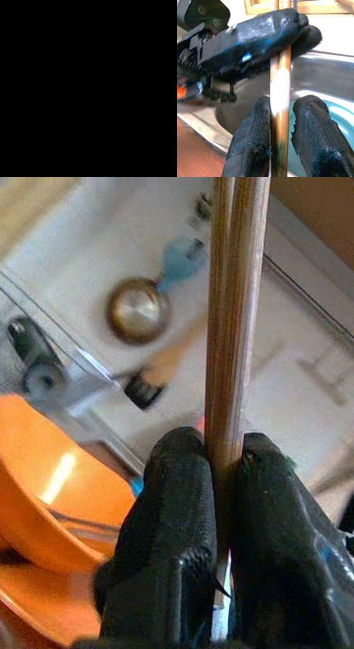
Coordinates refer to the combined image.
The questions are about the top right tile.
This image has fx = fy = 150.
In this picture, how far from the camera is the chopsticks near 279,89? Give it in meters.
0.083 meters
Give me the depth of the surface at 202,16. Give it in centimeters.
13.9 centimeters
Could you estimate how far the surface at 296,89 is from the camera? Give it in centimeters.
52.5 centimeters
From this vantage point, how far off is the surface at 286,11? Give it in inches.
3.1 inches
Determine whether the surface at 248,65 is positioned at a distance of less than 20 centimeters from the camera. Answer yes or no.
Yes
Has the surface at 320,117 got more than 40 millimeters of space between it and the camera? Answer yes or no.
Yes
